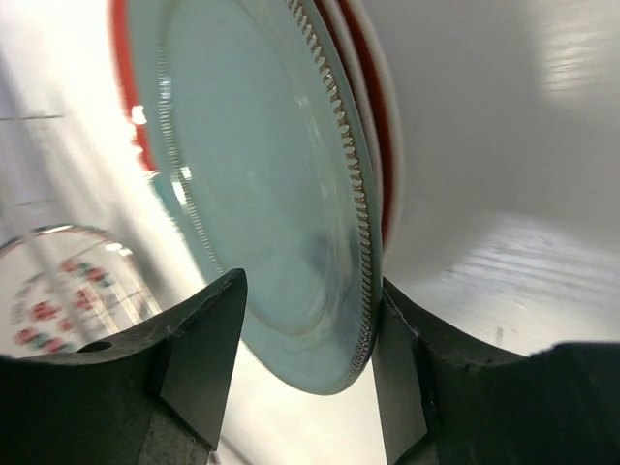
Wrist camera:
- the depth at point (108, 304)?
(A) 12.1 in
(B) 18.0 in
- B
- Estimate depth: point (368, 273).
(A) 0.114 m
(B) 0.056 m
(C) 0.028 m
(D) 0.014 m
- A
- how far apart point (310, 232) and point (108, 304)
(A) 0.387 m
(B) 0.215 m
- A
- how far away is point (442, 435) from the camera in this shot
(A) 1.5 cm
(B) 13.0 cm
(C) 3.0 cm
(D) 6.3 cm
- D
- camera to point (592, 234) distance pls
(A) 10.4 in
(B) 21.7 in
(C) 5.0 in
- C
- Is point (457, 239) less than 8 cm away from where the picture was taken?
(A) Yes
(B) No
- B
